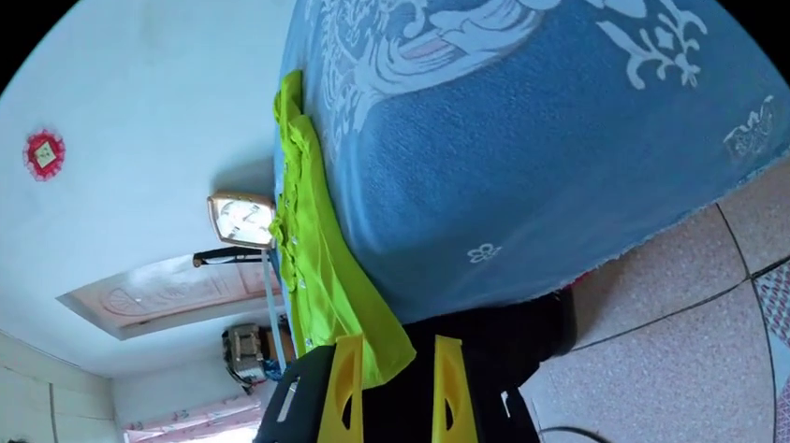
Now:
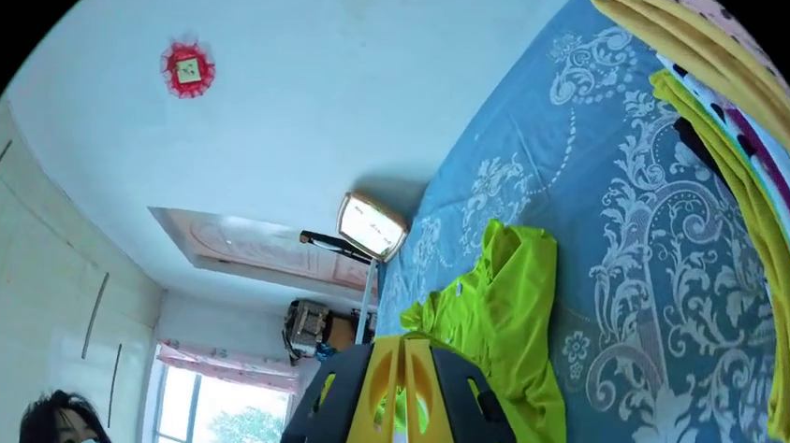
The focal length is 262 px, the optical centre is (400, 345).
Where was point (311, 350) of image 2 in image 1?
[258, 371]
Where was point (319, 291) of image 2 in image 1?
[240, 311]
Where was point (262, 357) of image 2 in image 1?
[220, 401]
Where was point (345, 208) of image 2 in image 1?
[215, 213]
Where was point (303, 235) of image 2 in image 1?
[195, 258]
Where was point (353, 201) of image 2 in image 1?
[218, 202]
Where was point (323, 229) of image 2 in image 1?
[209, 244]
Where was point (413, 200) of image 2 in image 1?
[268, 177]
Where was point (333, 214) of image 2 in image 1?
[208, 224]
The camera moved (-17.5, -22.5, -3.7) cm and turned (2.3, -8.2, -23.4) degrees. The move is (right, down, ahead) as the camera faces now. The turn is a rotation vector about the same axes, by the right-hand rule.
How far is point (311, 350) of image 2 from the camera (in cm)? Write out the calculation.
Same point in image 1: (258, 371)
Lens distortion: too large to triangulate
Depth ≈ 289.9 cm
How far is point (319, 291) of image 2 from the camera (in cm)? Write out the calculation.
Same point in image 1: (240, 311)
Lens distortion: too large to triangulate
Depth ≈ 260.6 cm
